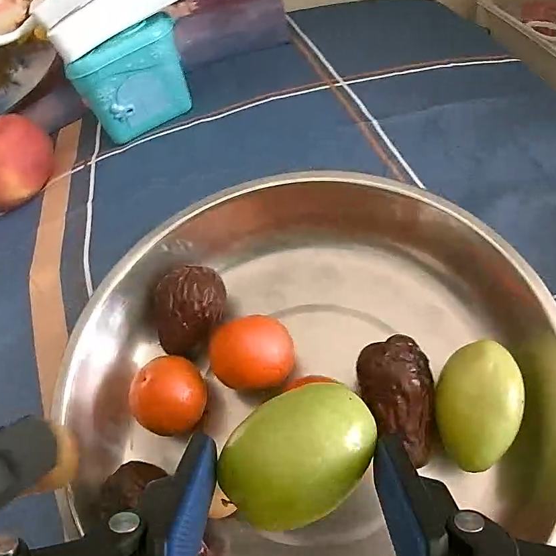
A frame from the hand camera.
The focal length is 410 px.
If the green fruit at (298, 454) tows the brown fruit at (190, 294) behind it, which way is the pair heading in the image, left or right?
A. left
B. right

B

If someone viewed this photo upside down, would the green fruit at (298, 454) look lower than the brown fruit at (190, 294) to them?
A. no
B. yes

A

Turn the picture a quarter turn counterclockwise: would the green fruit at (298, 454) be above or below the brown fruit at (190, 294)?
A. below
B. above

B

